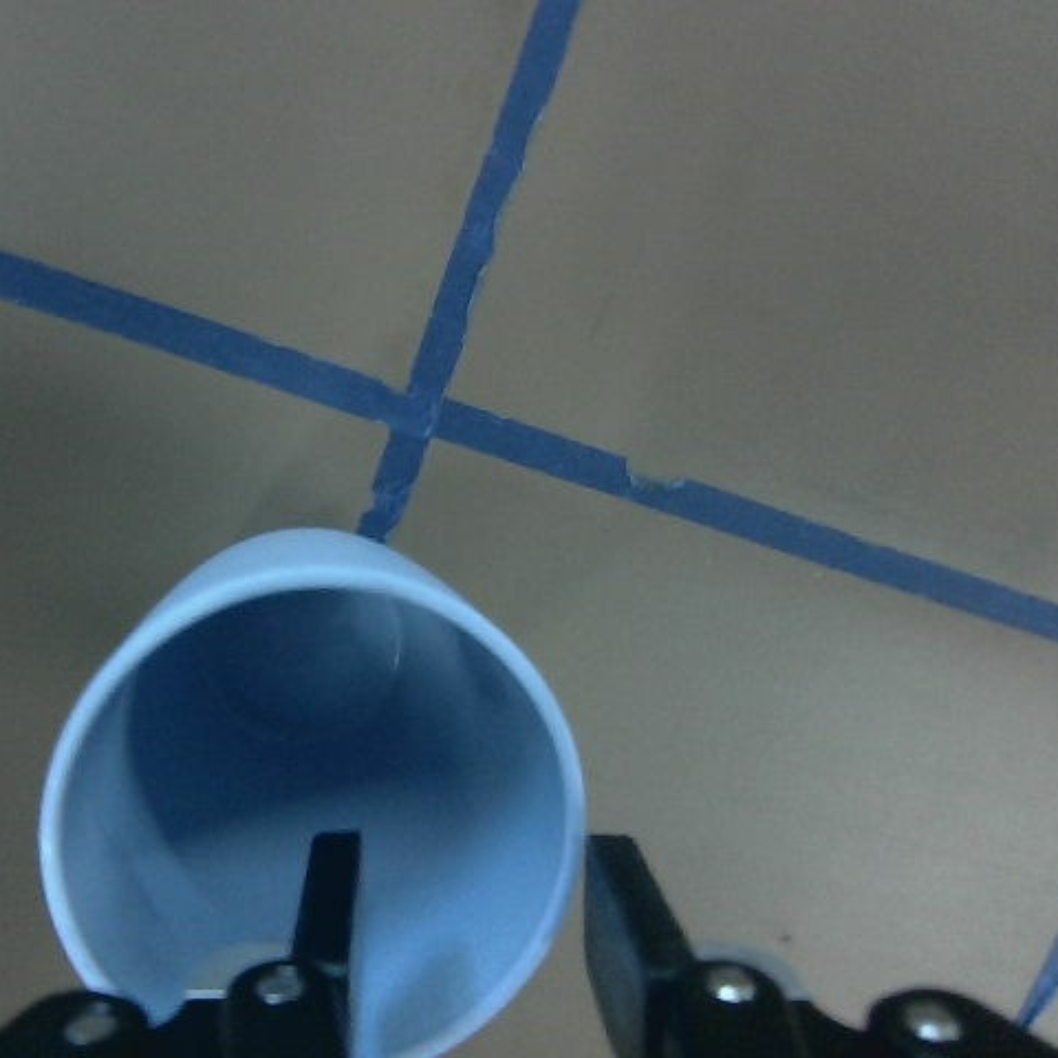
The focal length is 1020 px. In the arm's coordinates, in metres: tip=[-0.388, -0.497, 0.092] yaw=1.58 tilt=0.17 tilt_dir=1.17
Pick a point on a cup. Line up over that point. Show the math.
Cup: pixel (309, 688)
Going straight down, the gripper lands at: (397, 728)
Offset right in the image ≈ -0.019 m
Offset up in the image ≈ 0.005 m
Image right, in the arm's axes = (cos(yaw), sin(yaw)) = (cos(1.58), sin(1.58)) = (-0.009, 1.000)
Image up, in the arm's axes = (-sin(yaw), cos(yaw)) = (-1.000, -0.009)
Move = offset right × image right + offset up × image up = -0.019 × (-0.009, 1.000) + 0.005 × (-1.000, -0.009) = (-0.005, -0.019) m
New position = tip + move = (-0.388, -0.497) + (-0.005, -0.019) = (-0.393, -0.516) m
Distance to move = √((-0.005)² + (-0.019)²) = 0.01965 m
Already lined up (within 0.02 m)? 0.01965 < 0.02, so yes
